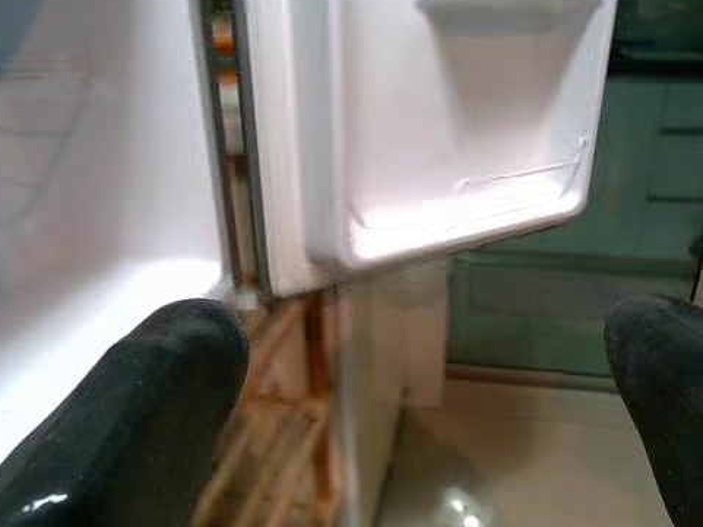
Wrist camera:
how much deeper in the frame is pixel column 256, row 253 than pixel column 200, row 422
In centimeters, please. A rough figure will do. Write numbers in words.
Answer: Forty-four centimetres.
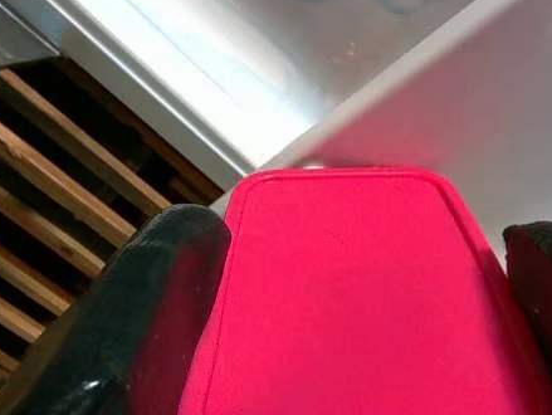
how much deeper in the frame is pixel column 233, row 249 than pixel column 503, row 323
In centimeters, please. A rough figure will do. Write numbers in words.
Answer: Two centimetres.
